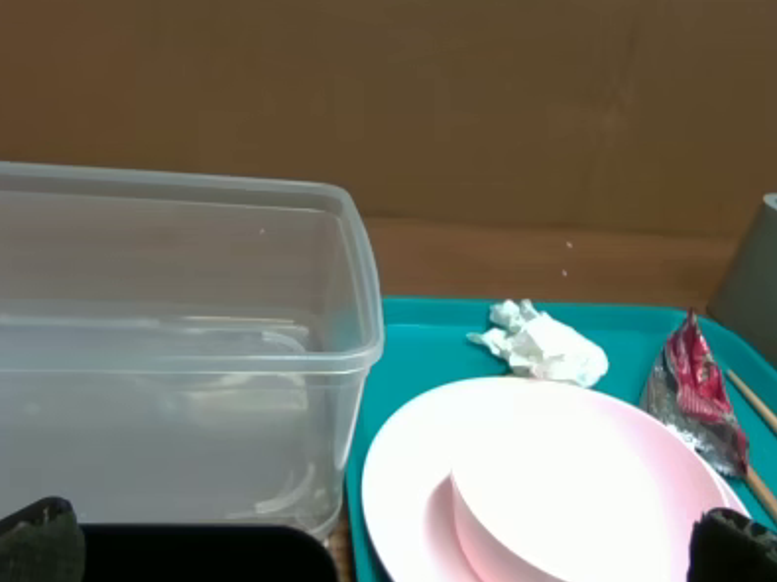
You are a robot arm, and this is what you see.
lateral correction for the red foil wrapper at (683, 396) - Right.
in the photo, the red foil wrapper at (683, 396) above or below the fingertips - Above.
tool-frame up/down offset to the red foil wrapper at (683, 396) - Down: 13.7 cm.
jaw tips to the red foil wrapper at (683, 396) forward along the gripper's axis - 24.0 cm.
